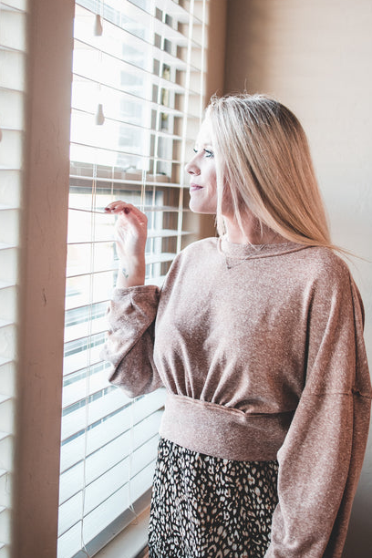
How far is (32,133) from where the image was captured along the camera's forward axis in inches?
36.4

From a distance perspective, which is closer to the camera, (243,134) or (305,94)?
(243,134)

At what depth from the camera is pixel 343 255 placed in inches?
70.2

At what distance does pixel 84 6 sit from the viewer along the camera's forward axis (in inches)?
46.3

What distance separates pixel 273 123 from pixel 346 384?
1.64 ft

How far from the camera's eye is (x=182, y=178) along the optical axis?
1727 millimetres

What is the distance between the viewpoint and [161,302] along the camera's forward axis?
1283mm

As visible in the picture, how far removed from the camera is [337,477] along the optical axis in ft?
3.37

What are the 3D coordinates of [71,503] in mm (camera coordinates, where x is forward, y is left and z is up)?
(1289, 246, -483)

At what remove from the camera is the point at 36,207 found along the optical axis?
96cm

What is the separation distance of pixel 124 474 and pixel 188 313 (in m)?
0.53

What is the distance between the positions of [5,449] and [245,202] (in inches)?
24.4

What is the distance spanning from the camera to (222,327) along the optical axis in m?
1.14

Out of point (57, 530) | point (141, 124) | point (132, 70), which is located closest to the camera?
point (57, 530)

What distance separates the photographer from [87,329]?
1.24 meters

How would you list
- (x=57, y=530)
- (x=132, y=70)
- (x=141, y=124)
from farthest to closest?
1. (x=141, y=124)
2. (x=132, y=70)
3. (x=57, y=530)

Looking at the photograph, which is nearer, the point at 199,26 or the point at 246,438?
the point at 246,438

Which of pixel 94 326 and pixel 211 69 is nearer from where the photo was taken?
pixel 94 326

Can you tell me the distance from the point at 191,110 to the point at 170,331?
82 cm

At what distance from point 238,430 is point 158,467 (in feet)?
0.71

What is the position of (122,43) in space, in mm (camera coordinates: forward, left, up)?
(1442, 153, 568)

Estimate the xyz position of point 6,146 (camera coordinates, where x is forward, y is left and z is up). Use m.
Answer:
(0.92, 0.28, 0.20)

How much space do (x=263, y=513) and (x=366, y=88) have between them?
1.20 m
